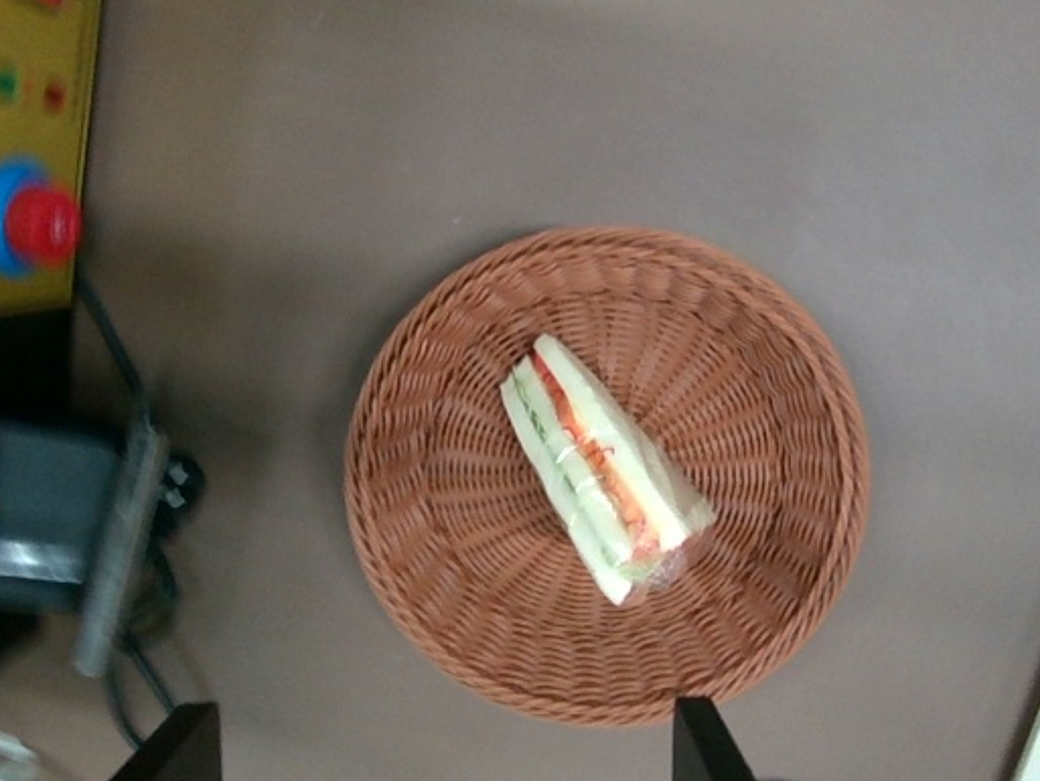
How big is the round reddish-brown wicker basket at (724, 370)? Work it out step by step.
Physical size ~ 29.3 cm
Edge pixels: (347, 475), (866, 475)
Size in pixels = 866 - 347 = 519 px
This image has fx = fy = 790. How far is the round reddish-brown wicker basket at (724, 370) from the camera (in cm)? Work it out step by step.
Depth = focal length * physical size / size in pixels = 790 * 29.3 / 519 = 44.6 cm
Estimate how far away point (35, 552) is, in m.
0.427
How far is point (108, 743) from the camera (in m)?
0.547
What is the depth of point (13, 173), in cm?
38.5
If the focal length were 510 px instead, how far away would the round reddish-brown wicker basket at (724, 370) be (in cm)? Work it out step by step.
Depth = focal length * physical size / size in pixels = 510 * 29.3 / 519 = 28.8 cm
